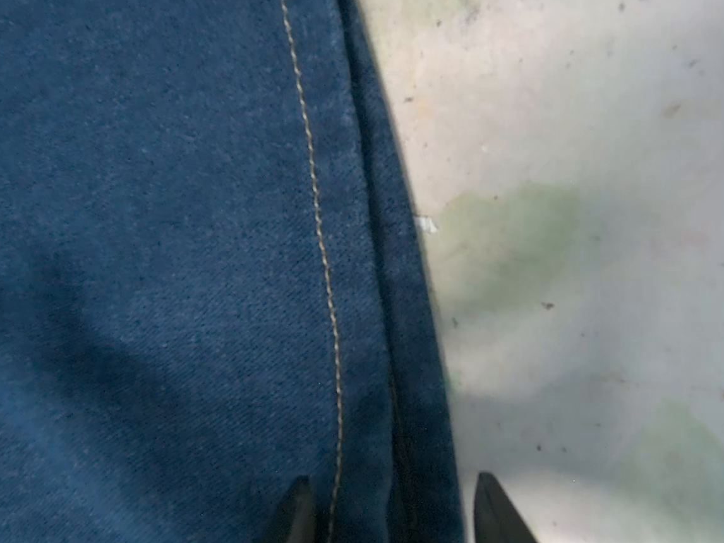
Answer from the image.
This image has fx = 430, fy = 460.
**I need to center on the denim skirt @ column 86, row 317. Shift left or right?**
Left.

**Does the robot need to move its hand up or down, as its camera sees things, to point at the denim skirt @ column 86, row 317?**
Up.

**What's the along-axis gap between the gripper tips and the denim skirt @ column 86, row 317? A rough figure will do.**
4 centimetres.

